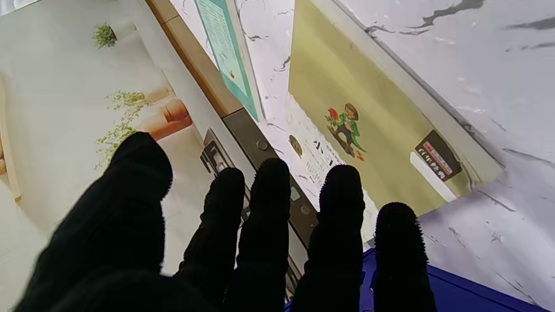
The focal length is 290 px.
Q1. Estimate the camera's range to point <446, 253>.
1) 197 millimetres 2) 278 millimetres
A1. 1) 197 millimetres

Q2. Which one's further back, point <340, 11> or point <522, 71>?
1) point <522, 71> 2) point <340, 11>
A2. 2) point <340, 11>

Q3. Need the closer of point <188, 82> and point <366, 28> to the camera.
1) point <366, 28> 2) point <188, 82>
A3. 1) point <366, 28>

